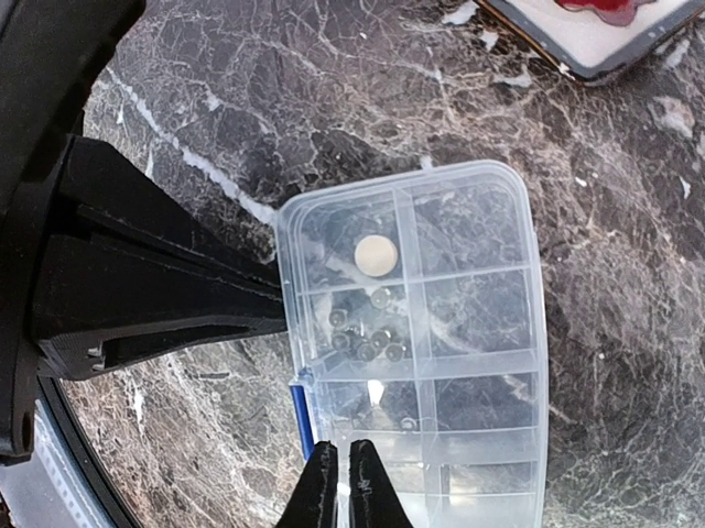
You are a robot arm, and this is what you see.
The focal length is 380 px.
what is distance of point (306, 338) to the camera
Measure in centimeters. 12.6 centimeters
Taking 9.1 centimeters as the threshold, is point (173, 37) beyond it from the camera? yep
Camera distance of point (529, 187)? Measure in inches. 3.8 inches
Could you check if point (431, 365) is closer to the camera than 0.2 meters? yep
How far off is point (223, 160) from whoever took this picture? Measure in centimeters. 13.9 centimeters
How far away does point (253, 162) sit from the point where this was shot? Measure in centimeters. 13.3 centimeters
